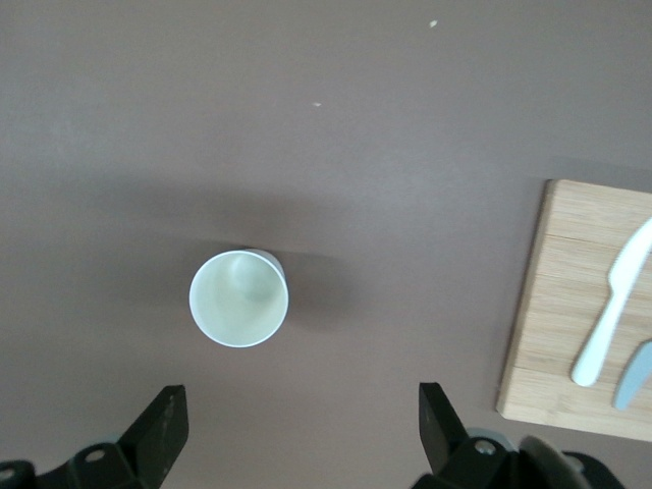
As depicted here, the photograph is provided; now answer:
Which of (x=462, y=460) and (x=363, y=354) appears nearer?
(x=462, y=460)

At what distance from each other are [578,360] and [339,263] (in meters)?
0.25

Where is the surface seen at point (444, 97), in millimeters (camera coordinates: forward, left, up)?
(362, -107, 137)

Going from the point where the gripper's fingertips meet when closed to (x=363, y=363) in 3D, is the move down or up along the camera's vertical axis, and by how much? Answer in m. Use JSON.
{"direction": "down", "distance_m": 0.057}

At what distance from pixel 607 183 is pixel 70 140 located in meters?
0.51

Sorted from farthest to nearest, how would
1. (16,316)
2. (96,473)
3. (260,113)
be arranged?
1. (16,316)
2. (260,113)
3. (96,473)

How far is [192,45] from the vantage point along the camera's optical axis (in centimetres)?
35.6

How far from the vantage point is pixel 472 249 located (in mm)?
380

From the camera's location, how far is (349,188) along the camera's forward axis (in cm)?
37.3

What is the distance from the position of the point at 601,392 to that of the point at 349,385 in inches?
9.68

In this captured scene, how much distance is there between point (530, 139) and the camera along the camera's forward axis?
367mm

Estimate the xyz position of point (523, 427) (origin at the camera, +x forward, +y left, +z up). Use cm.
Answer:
(40.2, -20.1, -18.7)

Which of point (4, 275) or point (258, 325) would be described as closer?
point (258, 325)

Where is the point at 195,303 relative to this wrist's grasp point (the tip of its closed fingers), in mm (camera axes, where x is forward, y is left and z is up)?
(145, 94, 15)

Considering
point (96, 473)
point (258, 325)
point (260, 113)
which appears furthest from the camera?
point (260, 113)

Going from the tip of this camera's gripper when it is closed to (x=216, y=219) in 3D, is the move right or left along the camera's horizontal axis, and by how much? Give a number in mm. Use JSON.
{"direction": "left", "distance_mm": 96}

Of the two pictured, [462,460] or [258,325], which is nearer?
[462,460]

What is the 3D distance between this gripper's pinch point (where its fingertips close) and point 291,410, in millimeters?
261

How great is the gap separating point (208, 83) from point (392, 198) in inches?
7.92

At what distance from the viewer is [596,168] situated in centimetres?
37.0

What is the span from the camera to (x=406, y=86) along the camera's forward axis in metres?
0.36

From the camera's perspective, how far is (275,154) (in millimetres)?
369

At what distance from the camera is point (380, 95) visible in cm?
36.2

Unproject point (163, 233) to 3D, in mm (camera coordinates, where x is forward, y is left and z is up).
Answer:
(378, 159, 12)

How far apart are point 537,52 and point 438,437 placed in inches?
14.54

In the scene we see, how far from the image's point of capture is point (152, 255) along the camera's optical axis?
0.38 meters

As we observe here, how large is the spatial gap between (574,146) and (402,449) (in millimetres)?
344
